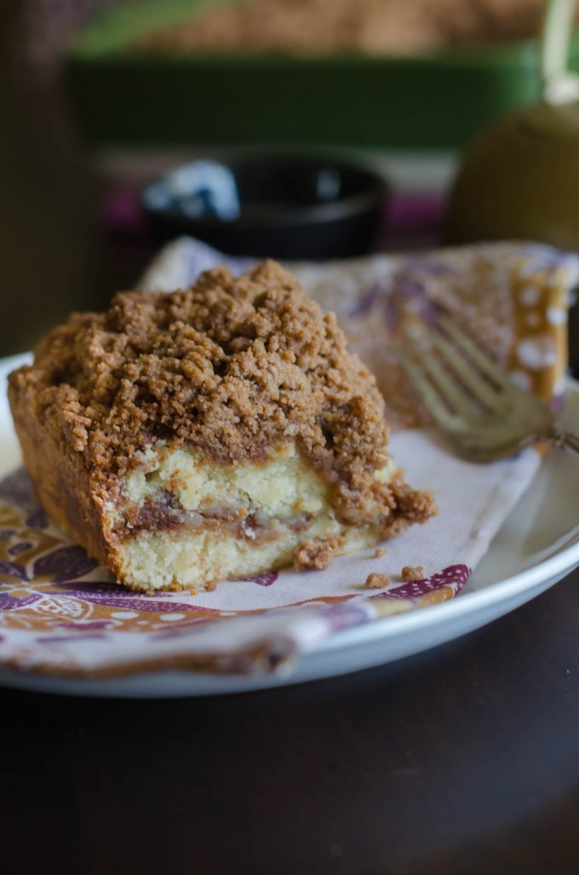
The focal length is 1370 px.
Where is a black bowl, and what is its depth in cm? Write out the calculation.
Position in the image: (271, 205)
Endpoints: (141, 202), (381, 211)
Size in the image = sqrt((381 - 141)**2 + (211 - 202)**2) = 240 px
Real size ~ 10.5 cm
Distance = focal length * real size / size in the image = 1370 * 10.5 / 240 = 59.9 cm
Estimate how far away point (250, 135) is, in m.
0.71
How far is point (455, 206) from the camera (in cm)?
55.5
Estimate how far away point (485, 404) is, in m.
0.43
